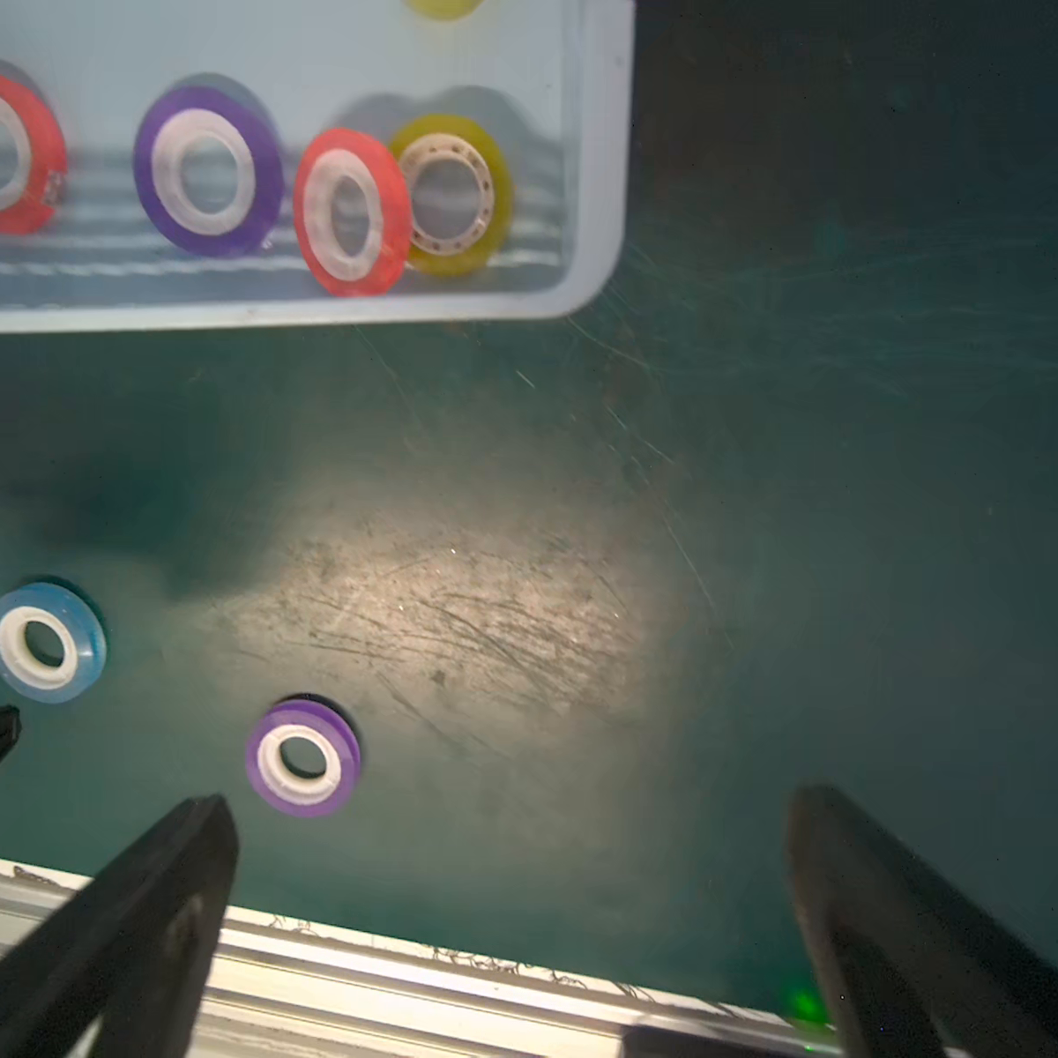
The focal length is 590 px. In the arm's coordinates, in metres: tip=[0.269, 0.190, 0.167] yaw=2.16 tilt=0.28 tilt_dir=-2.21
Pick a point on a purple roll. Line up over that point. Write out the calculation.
Purple roll: at (190, 115)
Where the gripper would land: (536, 558)
Error right in the picture ≈ -0.130 m
Error up in the picture ≈ 0.156 m
Picture right, in the arm's axes = (cos(yaw), sin(yaw)) = (cos(2.16), sin(2.16)) = (-0.556, 0.831)
Picture up, in the arm's axes = (-sin(yaw), cos(yaw)) = (-0.831, -0.556)
Move = error right · picture right + error up · picture up = -0.130 · (-0.556, 0.831) + 0.156 · (-0.831, -0.556) = (-0.057, -0.195) m
New position = tip + move = (0.269, 0.190) + (-0.057, -0.195) = (0.212, -0.005) m
Distance to move = √((-0.057)² + (-0.195)²) = 0.203 m
Lined up before moving (within 0.02 m)? 0.203 ≥ 0.02, so no
